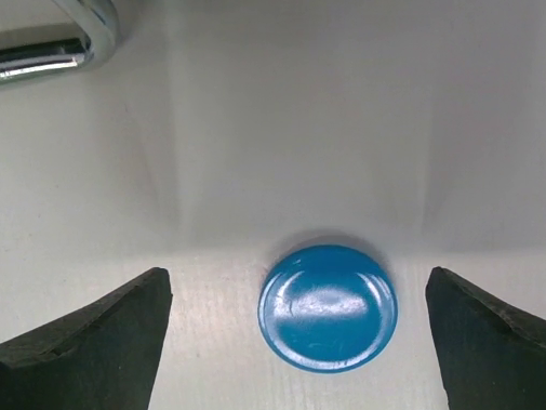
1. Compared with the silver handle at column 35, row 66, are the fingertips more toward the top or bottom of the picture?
The fingertips are closer to the bottom edge than the silver handle at column 35, row 66.
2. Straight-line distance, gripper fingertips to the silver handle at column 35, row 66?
Measured from the fingertips, the silver handle at column 35, row 66 is 0.103 m away.
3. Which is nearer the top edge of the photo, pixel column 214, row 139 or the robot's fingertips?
Pixel column 214, row 139 is closer to the top edge than the robot's fingertips.
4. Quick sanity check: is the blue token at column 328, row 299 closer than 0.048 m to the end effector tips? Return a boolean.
true
